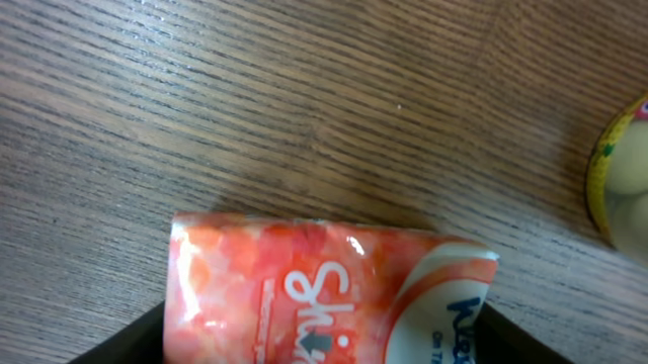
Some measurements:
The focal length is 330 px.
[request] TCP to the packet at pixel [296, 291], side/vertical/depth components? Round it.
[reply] 0.00 meters to the left; 0.02 meters up; 0.02 meters back.
